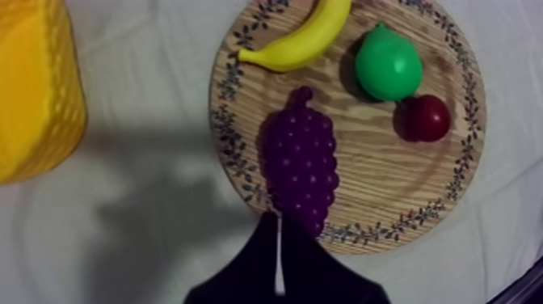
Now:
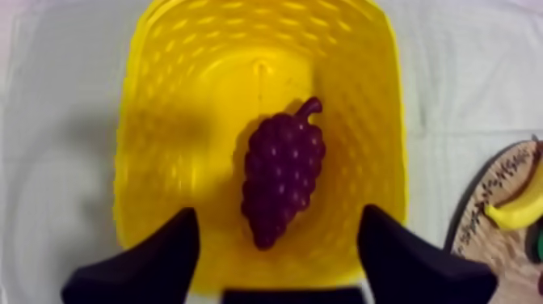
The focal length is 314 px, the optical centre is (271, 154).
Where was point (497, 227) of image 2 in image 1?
[281, 72]
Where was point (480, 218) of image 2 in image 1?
[240, 68]
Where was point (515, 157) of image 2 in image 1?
out of view
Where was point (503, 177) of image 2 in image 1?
[266, 17]
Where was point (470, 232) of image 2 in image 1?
[232, 86]
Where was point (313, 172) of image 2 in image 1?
hidden
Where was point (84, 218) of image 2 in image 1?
out of view
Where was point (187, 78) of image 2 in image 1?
out of view
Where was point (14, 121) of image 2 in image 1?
out of view
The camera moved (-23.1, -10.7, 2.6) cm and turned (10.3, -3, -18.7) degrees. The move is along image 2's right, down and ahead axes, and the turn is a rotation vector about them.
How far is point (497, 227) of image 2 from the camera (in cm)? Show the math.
Match in image 1: (281, 72)
Lens distortion: too large to triangulate
Estimated depth: about 30.0 cm
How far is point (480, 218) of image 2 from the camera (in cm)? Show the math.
Match in image 1: (240, 68)
Lens distortion: too large to triangulate
Estimated depth: about 29.4 cm
